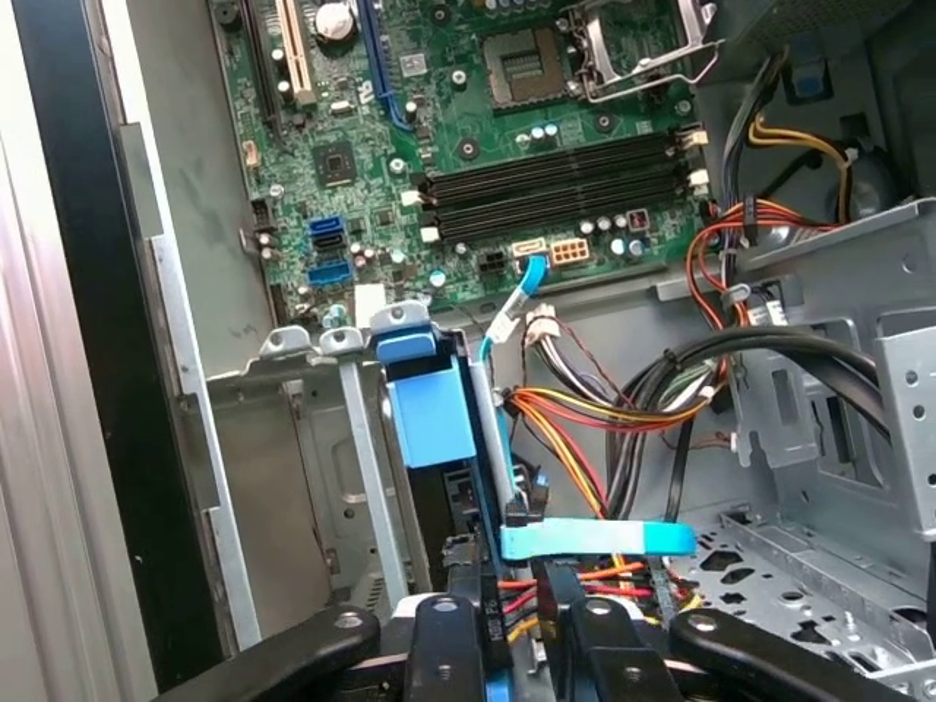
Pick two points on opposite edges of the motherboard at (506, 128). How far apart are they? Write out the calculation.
Physical span ≈ 24.3 cm
Edges: (244, 169), (691, 100)
Span in pixels = √((691 - 244)² + (169 - 100)²) = 452 px
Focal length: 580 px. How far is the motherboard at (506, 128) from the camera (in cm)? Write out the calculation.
Distance from the camera = focal length × physical span / span in pixels = 580 × 24.3 / 452 = 31.2 cm
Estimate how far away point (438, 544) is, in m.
0.173
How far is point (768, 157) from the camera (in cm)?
31.9
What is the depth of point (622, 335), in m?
0.323
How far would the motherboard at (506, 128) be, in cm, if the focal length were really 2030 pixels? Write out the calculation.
Distance from the camera = focal length × physical span / span in pixels = 2030 × 24.3 / 452 = 109.1 cm
